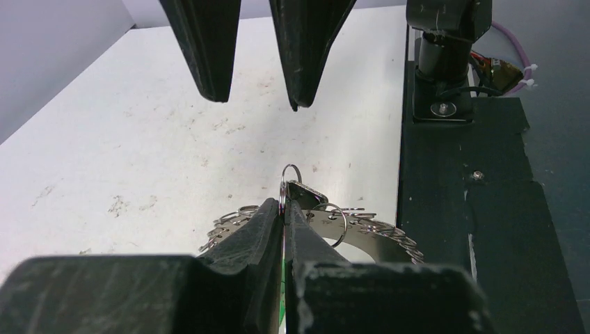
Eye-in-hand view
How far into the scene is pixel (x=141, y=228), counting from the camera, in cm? roughly 36 cm
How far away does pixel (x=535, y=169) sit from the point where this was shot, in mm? roughly 313 mm
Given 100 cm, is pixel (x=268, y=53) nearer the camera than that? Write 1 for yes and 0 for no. 1
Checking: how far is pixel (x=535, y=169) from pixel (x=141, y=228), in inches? roughly 18 in
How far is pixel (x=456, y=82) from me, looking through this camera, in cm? roughly 40 cm
